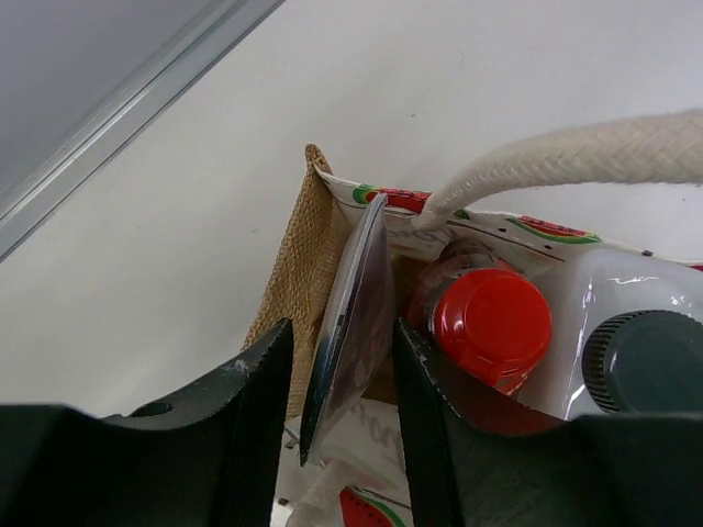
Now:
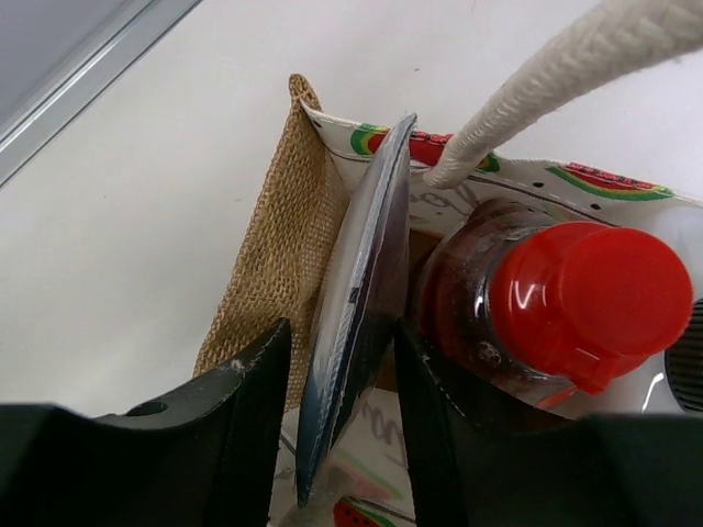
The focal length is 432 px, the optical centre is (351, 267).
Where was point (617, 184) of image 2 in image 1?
[559, 232]
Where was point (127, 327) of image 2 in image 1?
[154, 340]
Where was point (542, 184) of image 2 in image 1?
[505, 230]
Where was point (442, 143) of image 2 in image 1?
[423, 199]
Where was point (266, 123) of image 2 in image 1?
[280, 161]
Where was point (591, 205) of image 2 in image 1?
[544, 246]
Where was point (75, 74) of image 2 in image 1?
[112, 114]
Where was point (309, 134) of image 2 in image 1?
[320, 189]
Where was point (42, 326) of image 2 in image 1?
[78, 338]
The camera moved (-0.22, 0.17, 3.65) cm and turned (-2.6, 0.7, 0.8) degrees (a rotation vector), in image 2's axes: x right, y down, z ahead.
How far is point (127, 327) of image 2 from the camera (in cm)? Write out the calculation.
In image 1: (154, 340)
Lens distortion: small
Without the rotation = (154, 340) rotated by (2.6, -0.7, -0.8) degrees = (150, 323)
Disparity in x = 150 - 127 = 23 px
Pixels from centre = 150 - 351 = -201 px
Depth = (focal length * move right - pixels from centre * move ahead) / disparity = (432 * (-0.22) - (-201) * 3.65) / 23 = (-95.04 - (-733.65)) / 23 = 638.61 / 23 = 27.8 cm
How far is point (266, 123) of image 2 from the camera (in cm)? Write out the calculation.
In image 1: (280, 161)
Lens distortion: small
Without the rotation = (280, 161) rotated by (2.6, -0.7, -0.8) degrees = (272, 141)
Disparity in y = 141 - 123 = 18 px
Pixels from centre = 141 - 267 = -126 px
Depth = (focal length * move down - pixels from centre * move ahead) / disparity = (432 * 0.17 - (-126) * 3.65) / 18 = (73.44 - (-459.9)) / 18 = 533.34 / 18 = 29.6 cm
